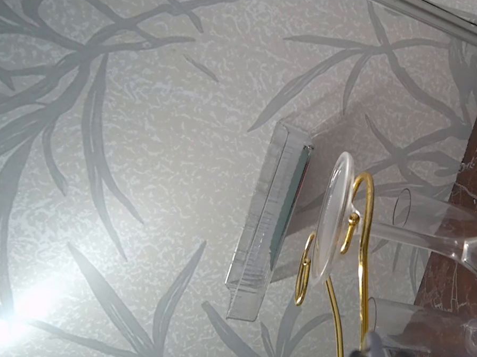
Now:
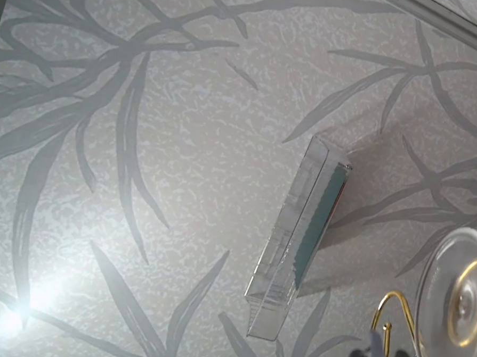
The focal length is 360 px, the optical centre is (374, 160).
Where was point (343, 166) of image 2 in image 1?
[306, 148]
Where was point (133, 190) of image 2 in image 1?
[105, 190]
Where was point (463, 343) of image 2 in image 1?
[343, 248]
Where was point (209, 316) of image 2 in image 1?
[192, 307]
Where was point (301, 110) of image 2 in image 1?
[263, 98]
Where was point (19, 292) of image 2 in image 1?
[2, 299]
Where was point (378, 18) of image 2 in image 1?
[330, 2]
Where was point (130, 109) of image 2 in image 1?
[93, 111]
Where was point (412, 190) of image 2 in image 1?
[379, 167]
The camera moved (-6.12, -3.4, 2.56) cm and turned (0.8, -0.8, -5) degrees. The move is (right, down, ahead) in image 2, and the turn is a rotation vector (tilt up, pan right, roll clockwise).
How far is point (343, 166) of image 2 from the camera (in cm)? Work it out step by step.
In image 1: (306, 148)
Lens distortion: small
With the camera's turn undone = (306, 148) rotated by (-0.8, 0.8, 5) degrees = (312, 147)
Disparity in x = 312 - 343 = -31 px
Pixels from centre = 312 - 374 = -62 px
Depth = (focal length × move right - pixels from centre × move ahead) / disparity = (360 × (-6.12) - (-62) × 2.56) / (-31) = (-2203.2 - (-158.72)) / (-31) = -2044.48 / (-31) = 66.0 cm
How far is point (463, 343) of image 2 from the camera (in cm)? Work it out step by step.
In image 1: (343, 248)
Lens distortion: small, but non-square pixels can throw off triangulation
Depth by eye ≈ 16.3 cm
